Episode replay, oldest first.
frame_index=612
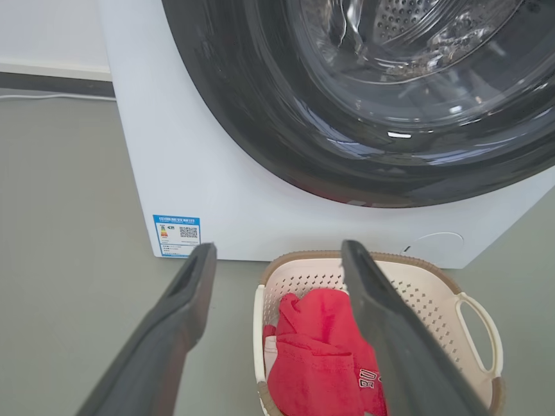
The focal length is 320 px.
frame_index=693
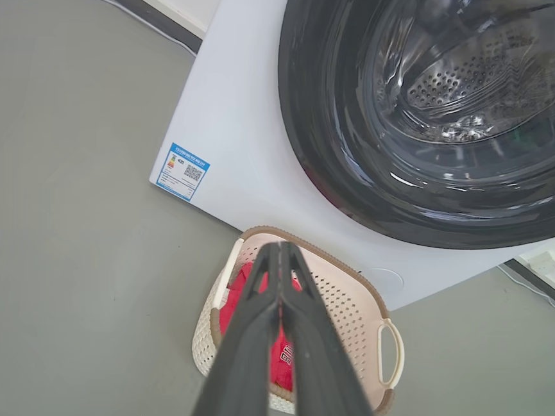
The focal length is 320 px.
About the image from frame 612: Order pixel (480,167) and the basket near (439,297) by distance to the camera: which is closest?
Pixel (480,167).
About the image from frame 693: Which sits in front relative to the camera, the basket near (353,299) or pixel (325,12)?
Pixel (325,12).
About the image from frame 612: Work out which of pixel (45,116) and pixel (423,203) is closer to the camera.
Pixel (423,203).
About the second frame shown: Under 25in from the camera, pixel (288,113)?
Yes.
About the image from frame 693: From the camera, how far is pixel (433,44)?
About 14.1in.
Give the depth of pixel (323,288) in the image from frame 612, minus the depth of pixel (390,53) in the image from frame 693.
4.3in.
